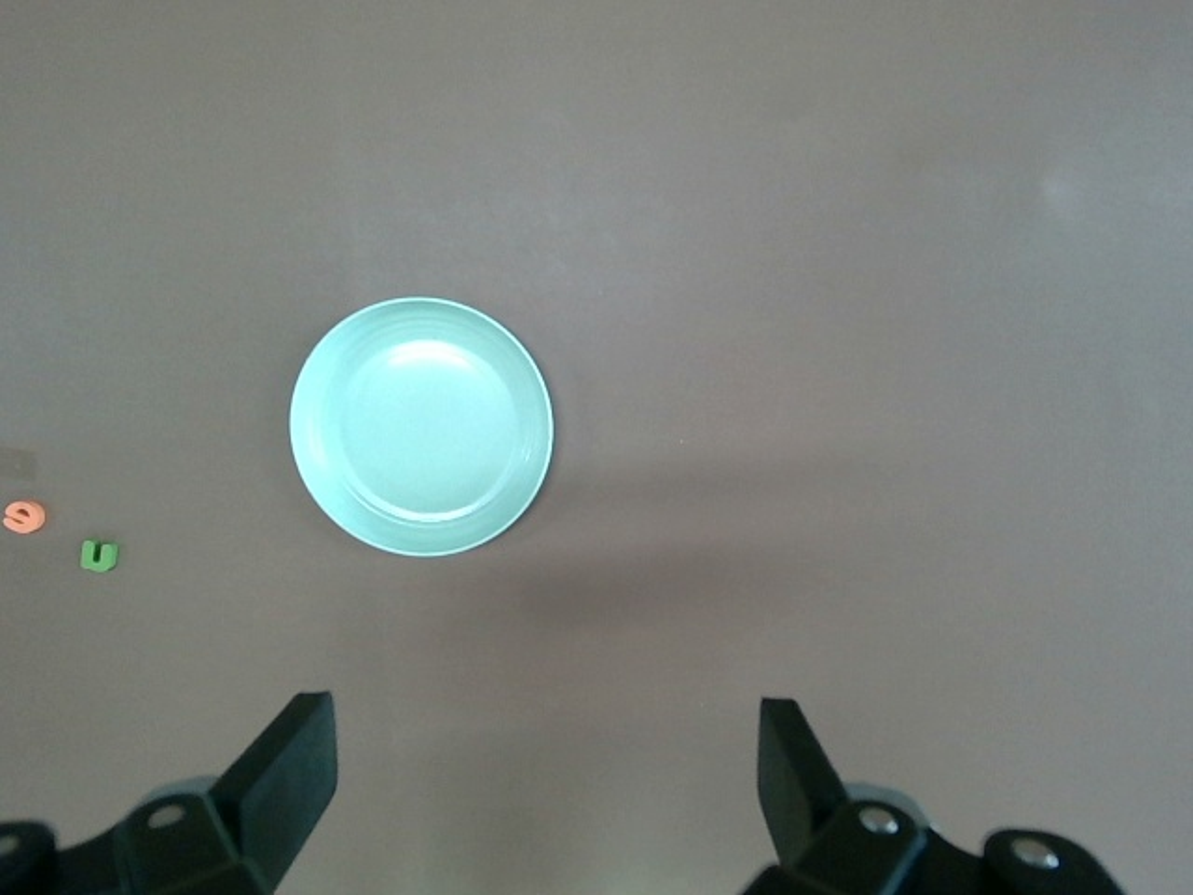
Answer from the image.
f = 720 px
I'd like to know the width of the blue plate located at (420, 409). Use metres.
0.198 m.
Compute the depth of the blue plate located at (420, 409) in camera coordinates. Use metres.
0.565 m.
